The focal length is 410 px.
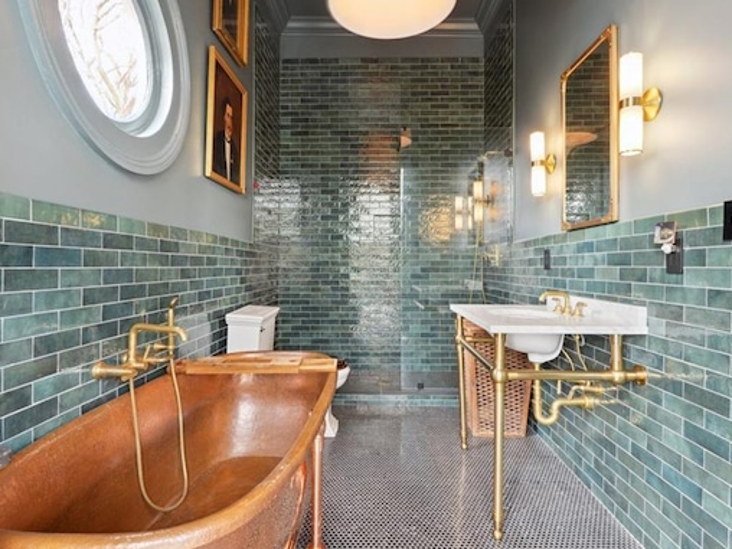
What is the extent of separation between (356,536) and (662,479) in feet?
3.89

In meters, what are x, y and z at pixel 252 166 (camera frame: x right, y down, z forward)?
(-0.86, -0.82, 3.14)

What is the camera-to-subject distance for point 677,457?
144cm

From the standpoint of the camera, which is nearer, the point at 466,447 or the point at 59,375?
the point at 59,375

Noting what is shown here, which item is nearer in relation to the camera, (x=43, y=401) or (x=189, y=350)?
(x=43, y=401)

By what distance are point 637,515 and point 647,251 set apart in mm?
1054

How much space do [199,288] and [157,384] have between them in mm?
638

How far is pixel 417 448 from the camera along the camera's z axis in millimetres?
2523

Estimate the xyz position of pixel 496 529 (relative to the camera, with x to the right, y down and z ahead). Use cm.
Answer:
(53, 104, 168)

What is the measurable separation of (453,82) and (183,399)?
3537 mm

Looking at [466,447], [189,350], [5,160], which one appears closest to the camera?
[5,160]

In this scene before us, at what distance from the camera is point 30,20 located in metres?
1.11

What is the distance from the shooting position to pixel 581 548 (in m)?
1.62

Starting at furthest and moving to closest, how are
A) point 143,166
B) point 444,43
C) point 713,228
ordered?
point 444,43 > point 143,166 > point 713,228

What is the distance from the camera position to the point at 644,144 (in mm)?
1645

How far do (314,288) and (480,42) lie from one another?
2.81 meters

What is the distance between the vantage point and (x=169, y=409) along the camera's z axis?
166 cm

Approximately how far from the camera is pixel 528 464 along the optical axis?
2.31 metres

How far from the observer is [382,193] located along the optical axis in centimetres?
387

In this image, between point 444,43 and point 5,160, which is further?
point 444,43

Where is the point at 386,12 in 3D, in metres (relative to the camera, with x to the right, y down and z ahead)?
(0.09, -1.10, 1.72)

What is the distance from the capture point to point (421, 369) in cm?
379

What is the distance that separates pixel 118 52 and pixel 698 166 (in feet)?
7.22
